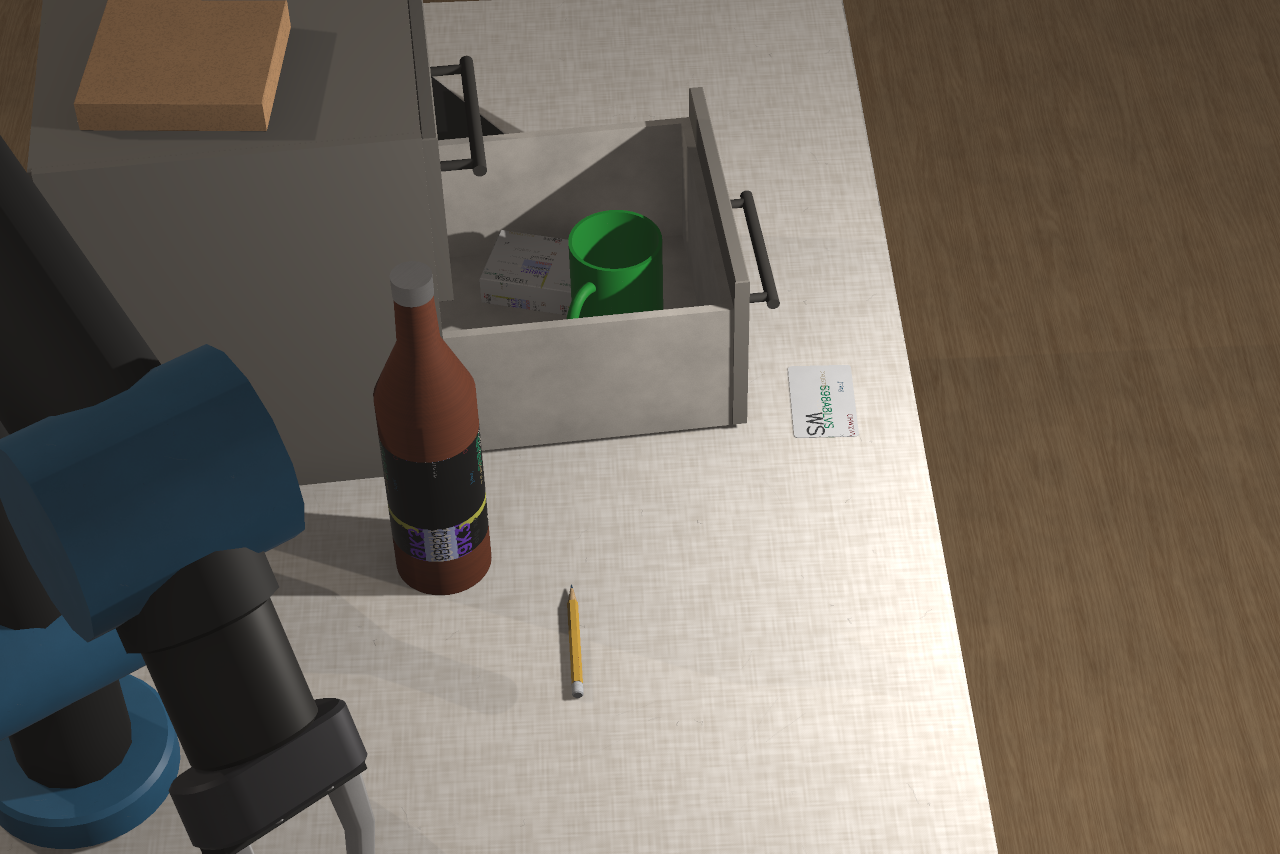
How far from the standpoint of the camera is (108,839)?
166.5 cm

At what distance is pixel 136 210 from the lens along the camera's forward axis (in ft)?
5.560

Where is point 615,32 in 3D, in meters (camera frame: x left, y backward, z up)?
(0.025, -2.353, 0.398)

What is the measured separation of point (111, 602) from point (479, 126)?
785 millimetres

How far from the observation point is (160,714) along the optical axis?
1.707 m

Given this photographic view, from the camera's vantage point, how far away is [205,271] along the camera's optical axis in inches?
68.63

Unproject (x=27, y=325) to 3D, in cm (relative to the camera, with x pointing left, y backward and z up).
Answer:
(30.6, -116.6, 5.1)

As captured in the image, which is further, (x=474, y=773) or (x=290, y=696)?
(x=474, y=773)

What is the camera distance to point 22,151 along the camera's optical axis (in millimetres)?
3235

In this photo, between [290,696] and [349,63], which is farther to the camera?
[349,63]

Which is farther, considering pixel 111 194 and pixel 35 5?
pixel 35 5

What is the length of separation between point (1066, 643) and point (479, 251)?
879 mm

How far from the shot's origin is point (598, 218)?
77.27 inches

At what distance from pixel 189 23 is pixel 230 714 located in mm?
747

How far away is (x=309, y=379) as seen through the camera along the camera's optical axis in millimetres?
1834

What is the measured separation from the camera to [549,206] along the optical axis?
2.072 metres

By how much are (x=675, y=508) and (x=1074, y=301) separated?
4.035 ft
